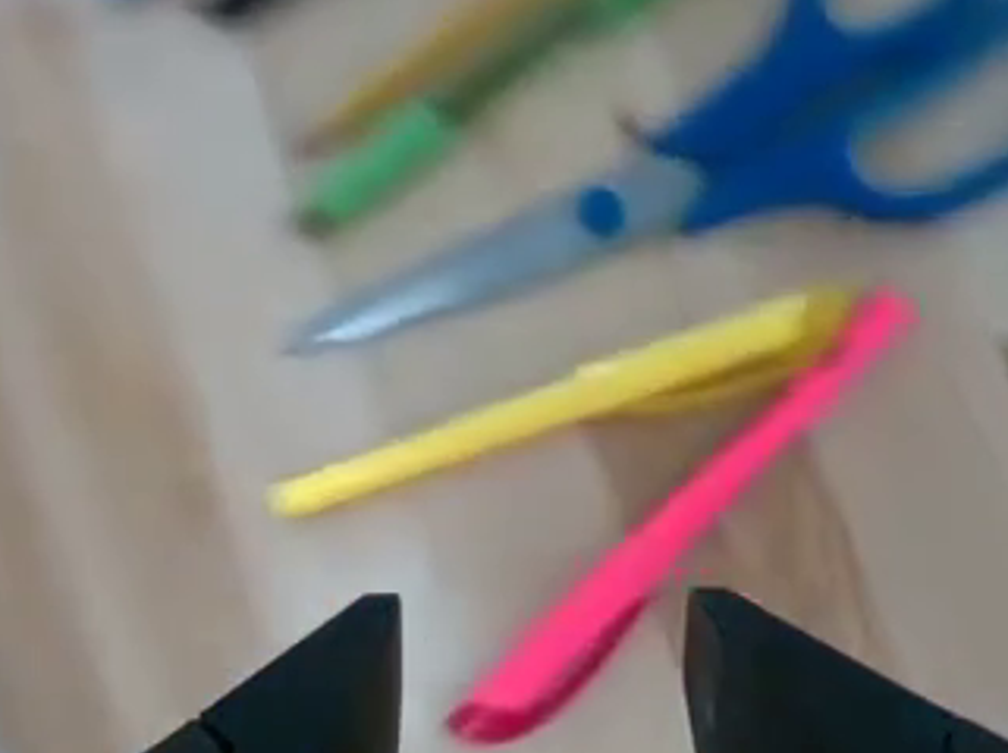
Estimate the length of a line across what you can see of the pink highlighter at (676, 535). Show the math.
Physical span ≈ 13.9 cm
Edges: (471, 741), (911, 302)
Span in the image = √((911 − 471)² + (741 − 302)²) = 622 px
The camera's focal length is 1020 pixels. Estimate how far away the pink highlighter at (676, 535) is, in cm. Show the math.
Depth = focal length × physical span / span in the image = 1020 × 13.9 / 622 = 22.8 cm
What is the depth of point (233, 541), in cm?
25.0
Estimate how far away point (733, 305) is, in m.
0.231
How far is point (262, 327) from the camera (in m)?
0.249
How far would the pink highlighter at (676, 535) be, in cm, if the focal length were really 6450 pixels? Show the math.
Depth = focal length × physical span / span in the image = 6450 × 13.9 / 622 = 144.1 cm
